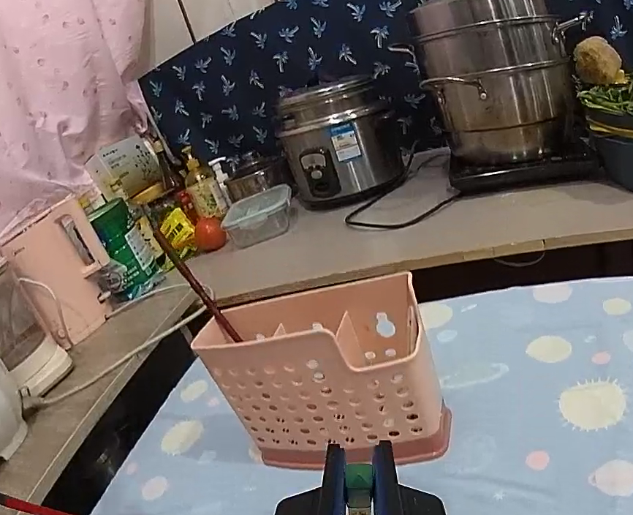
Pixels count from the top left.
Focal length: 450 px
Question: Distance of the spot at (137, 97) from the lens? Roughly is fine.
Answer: ~50 in

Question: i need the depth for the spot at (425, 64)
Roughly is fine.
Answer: ~31 in

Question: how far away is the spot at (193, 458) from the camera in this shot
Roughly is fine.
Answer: ~18 in

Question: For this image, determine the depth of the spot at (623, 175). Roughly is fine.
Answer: ~24 in

